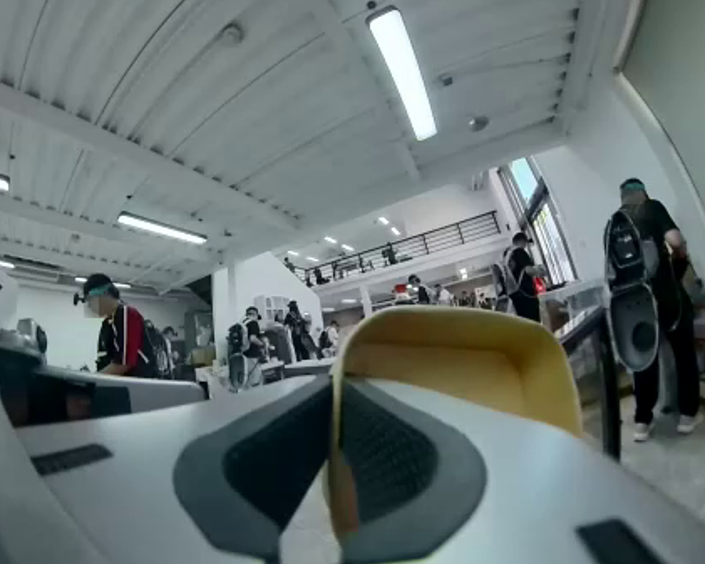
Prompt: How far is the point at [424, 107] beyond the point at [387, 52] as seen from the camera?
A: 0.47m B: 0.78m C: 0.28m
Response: A

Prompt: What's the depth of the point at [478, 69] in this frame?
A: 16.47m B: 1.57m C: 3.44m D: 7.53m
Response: B

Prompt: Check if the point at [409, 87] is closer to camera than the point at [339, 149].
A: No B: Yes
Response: B

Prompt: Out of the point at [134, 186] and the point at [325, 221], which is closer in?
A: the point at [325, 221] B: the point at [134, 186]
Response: B

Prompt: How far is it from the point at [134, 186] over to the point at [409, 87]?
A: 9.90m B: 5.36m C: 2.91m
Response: C

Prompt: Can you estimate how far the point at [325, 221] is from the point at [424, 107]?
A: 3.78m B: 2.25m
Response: B

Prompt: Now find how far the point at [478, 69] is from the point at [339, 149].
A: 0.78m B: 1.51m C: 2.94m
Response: B

